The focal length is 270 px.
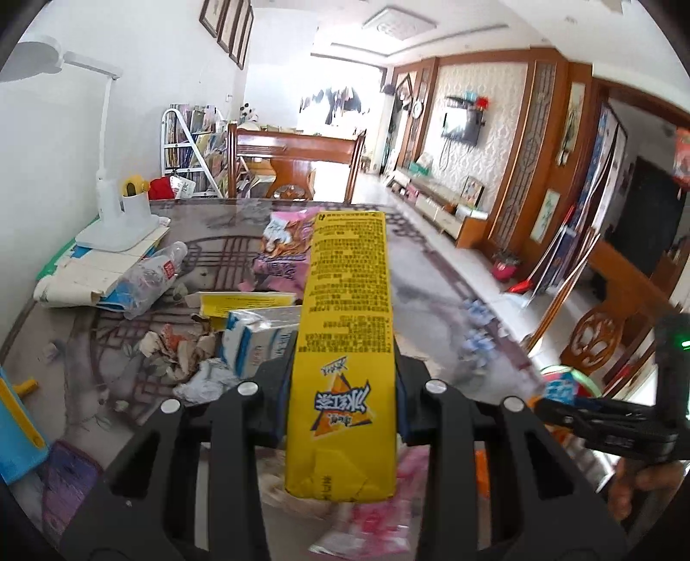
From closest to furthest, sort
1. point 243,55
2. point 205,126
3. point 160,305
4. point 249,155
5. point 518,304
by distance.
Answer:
point 160,305 → point 249,155 → point 205,126 → point 518,304 → point 243,55

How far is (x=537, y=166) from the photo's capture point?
182.2 cm

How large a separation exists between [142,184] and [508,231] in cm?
280.5

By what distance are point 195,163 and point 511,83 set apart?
3099 mm

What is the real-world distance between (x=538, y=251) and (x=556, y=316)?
25.03 inches

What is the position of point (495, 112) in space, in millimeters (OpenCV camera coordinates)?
(1744, -1820, 2281)

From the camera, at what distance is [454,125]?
296.4 cm

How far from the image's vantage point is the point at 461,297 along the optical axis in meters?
0.464

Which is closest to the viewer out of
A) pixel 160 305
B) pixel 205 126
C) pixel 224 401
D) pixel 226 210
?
pixel 224 401

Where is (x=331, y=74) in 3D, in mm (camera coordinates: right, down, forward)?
(-225, -3798, 4101)

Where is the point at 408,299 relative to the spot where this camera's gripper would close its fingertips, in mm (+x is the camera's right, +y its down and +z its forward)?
(109, 13, 302)

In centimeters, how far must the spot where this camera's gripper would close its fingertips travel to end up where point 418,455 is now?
17.7

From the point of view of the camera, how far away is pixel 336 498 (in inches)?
2.32

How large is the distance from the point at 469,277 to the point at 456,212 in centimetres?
89.9

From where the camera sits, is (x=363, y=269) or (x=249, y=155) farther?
(x=249, y=155)

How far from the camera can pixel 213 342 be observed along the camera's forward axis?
24.7 cm

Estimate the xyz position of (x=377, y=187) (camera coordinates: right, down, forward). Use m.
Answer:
(0.553, -1.336, 4.097)

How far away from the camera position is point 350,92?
441.1 cm

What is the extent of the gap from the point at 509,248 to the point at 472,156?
1.288 m

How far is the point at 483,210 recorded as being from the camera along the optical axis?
8.725 feet

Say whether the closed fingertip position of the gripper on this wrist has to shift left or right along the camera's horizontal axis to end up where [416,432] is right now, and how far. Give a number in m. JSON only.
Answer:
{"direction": "right", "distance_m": 0.021}

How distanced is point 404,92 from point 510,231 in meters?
3.472

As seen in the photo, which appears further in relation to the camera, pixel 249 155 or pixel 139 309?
pixel 249 155

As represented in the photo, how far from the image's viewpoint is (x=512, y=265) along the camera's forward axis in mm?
2069

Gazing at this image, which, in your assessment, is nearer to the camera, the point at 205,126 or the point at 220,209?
the point at 220,209

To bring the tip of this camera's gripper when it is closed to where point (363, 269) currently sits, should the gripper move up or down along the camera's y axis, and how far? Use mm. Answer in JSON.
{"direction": "up", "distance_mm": 35}

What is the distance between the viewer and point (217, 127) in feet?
4.633
